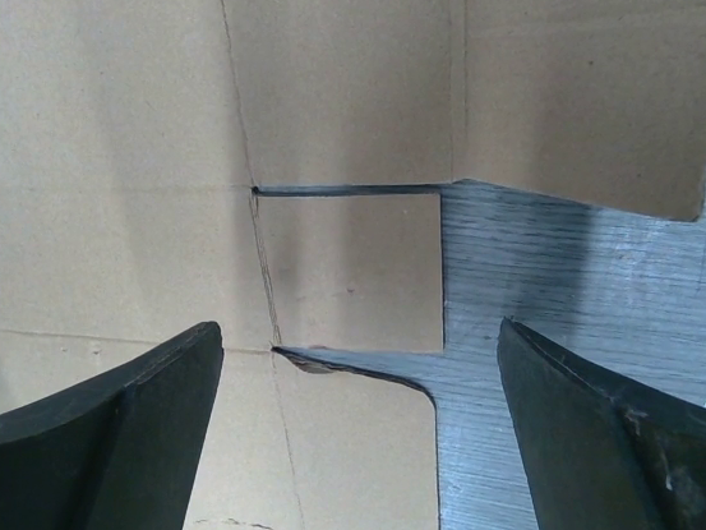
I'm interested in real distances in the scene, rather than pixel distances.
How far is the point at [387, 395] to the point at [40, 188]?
About 5.7in.
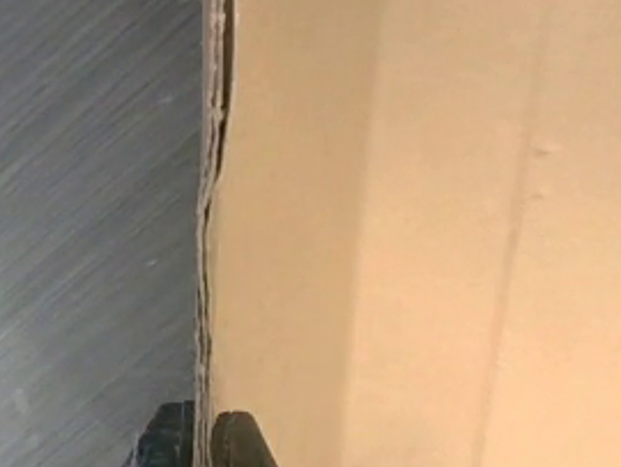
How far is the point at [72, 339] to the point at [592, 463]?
About 8.8in.
